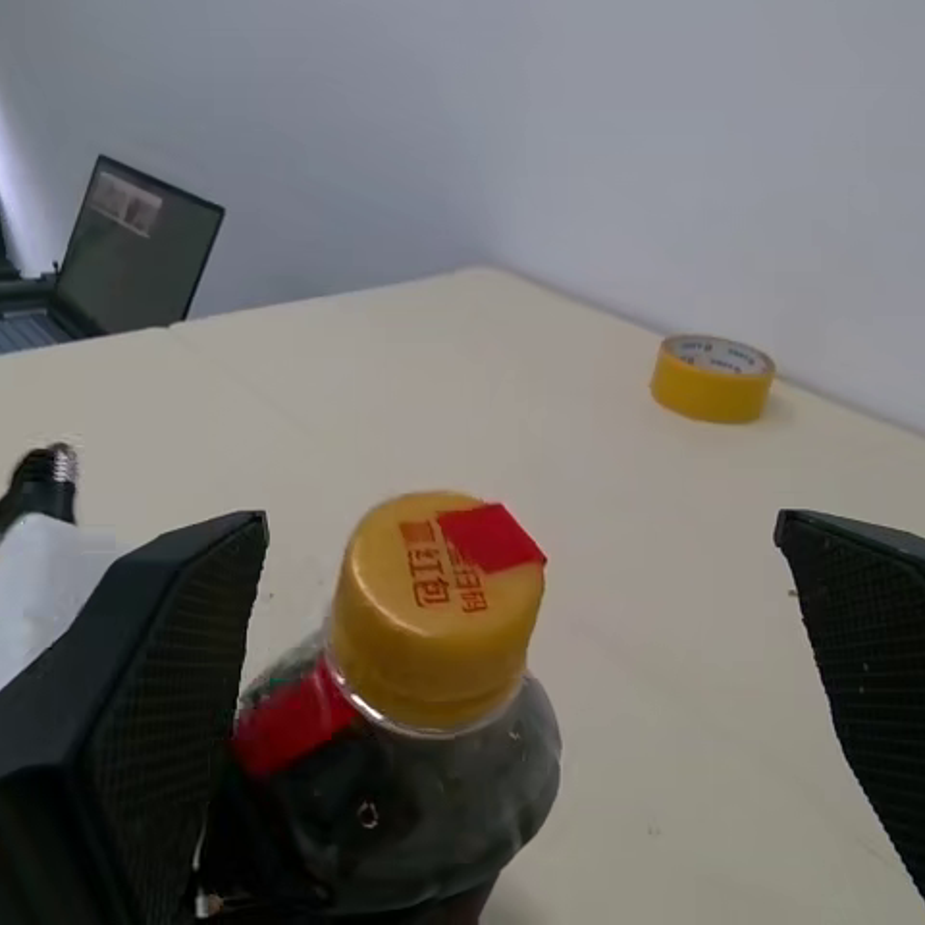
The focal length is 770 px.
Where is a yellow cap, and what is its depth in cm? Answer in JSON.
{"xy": [430, 634], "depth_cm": 9.2}
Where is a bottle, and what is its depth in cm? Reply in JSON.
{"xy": [392, 775], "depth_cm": 10.5}
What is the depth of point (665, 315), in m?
0.693
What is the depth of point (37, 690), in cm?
6.2
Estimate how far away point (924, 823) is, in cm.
7.5
